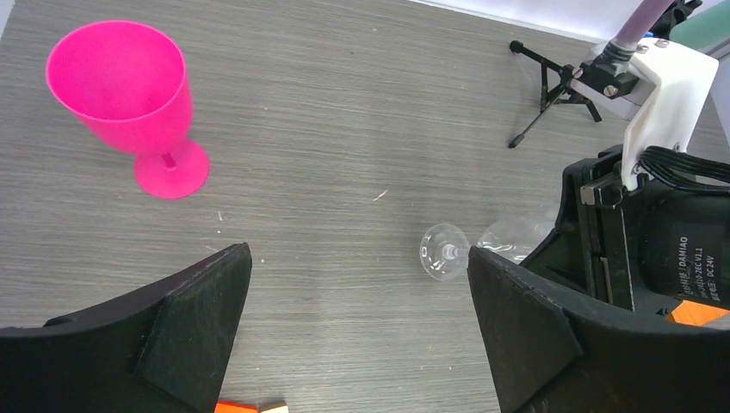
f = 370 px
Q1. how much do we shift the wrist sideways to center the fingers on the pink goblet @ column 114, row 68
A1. left by 19.4 cm

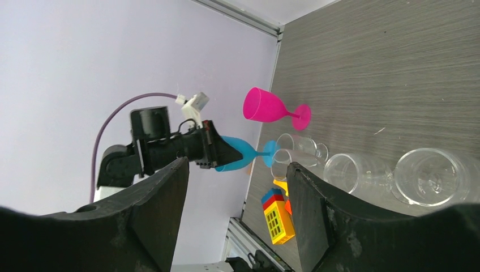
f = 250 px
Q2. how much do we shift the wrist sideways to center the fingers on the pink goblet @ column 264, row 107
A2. right by 5.6 cm

